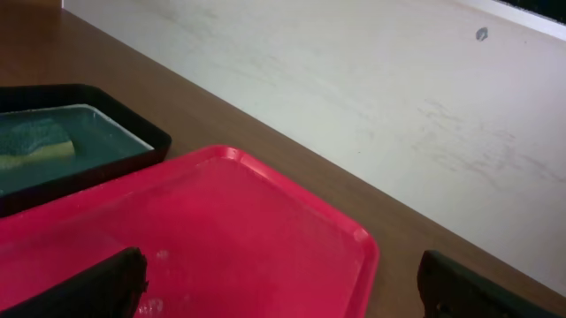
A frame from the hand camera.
The sponge lies at roughly 31.8 cm from the camera.
Relative to the gripper, the tray at (256, 253) is on the left.
To grasp the sponge, the jaws have to slide left.
The forward distance from the fingertips along the gripper's axis to the tray at (256, 253) is 18.6 cm.
